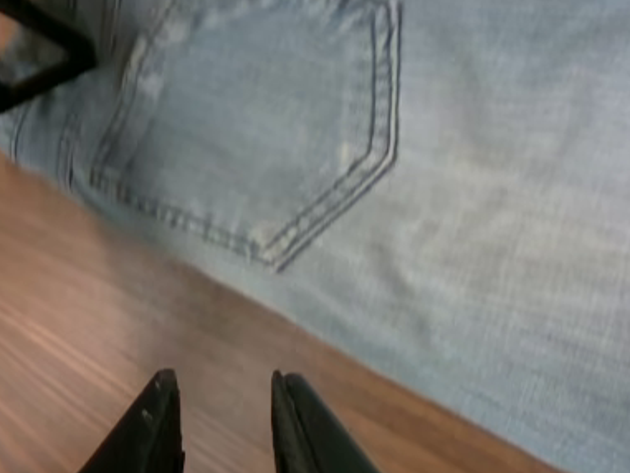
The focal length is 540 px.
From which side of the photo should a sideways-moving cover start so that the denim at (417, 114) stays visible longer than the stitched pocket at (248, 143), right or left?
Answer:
left
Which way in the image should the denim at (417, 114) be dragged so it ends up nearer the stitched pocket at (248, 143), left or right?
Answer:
left
